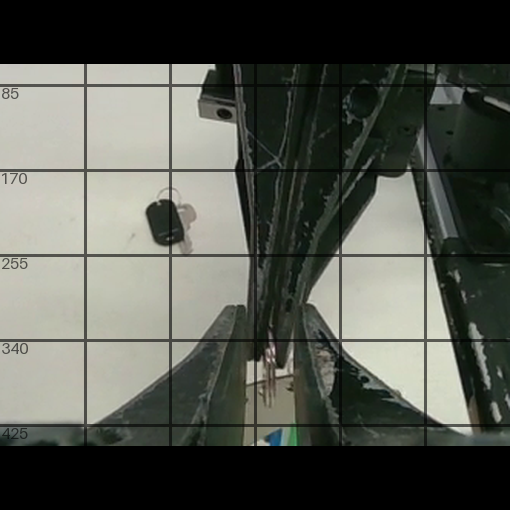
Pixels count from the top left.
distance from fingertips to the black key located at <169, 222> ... 0.283 m
